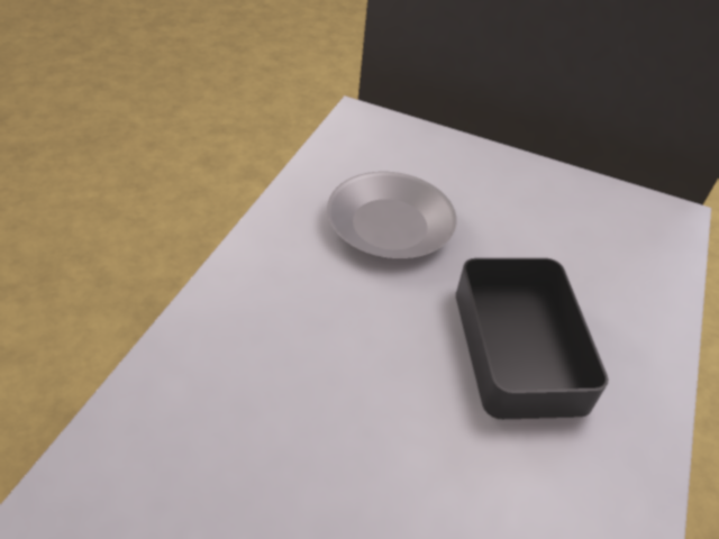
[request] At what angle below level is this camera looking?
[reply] about 46°
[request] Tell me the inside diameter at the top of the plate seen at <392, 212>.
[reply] about 17.9 cm
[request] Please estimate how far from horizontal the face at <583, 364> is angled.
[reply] about 89°
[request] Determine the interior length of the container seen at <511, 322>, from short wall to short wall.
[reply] about 19.8 cm
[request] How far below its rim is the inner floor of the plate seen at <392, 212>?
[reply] about 2.2 cm
